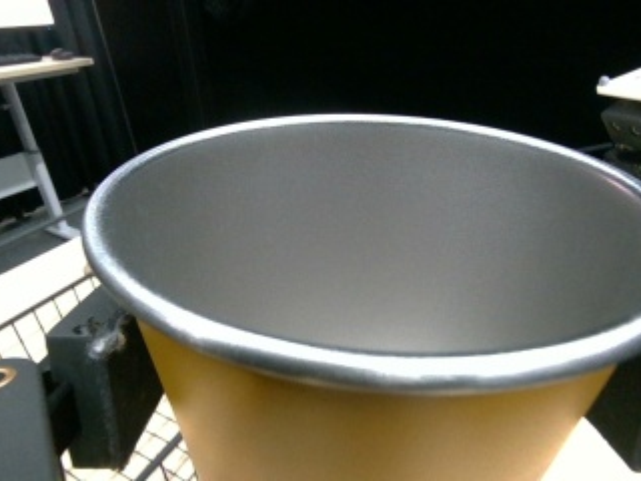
Of the surface at (x=43, y=169) and the surface at (x=539, y=165), the lower depth value goes to the surface at (x=539, y=165).
The surface at (x=37, y=443) has a depth from the camera of 2 inches.
Taking the surface at (x=621, y=19) as the reference, the surface at (x=87, y=77) is farther away by 51 inches.
Out of the surface at (x=113, y=429) and the surface at (x=323, y=177), closest to the camera is the surface at (x=113, y=429).
